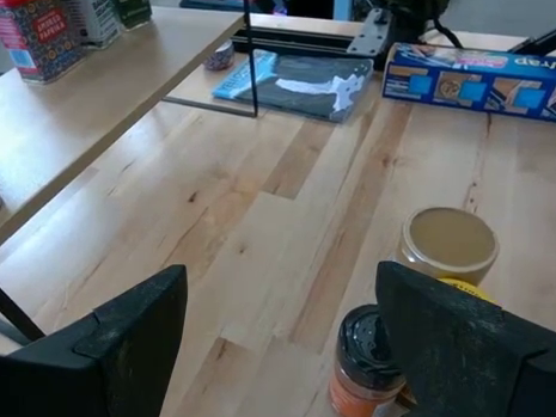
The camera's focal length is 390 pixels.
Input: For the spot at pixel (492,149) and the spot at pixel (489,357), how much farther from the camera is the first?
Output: 43.8 cm
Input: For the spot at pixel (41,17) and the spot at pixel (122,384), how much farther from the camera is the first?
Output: 27.9 cm
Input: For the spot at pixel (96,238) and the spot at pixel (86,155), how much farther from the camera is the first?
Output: 12.9 cm
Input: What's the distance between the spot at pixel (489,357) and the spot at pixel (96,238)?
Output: 42.9 cm
